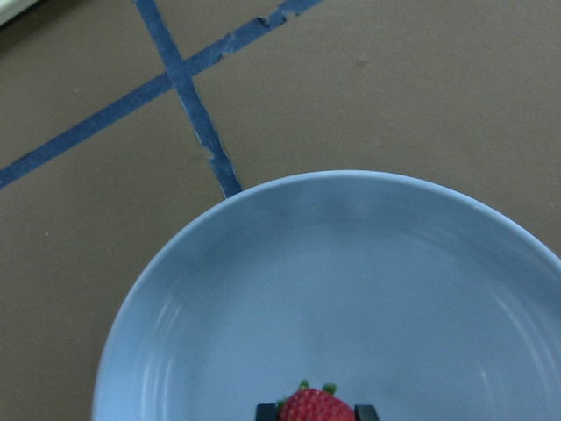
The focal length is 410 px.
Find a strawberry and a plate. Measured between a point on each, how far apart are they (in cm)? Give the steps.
Strawberry: pixel (308, 403), depth ≈ 14.0 cm
Plate: pixel (380, 284), depth ≈ 16.7 cm
Offset in the image plane ≈ 4.8 cm
Depth offset = 16.7 − 14.0 = 2.7 cm
Distance = √(offset in the image plane² + depth offset²) = √(4.8² + 2.7²) = 5.5 cm
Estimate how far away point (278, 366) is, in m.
0.173
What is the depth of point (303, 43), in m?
0.189
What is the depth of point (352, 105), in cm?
18.2
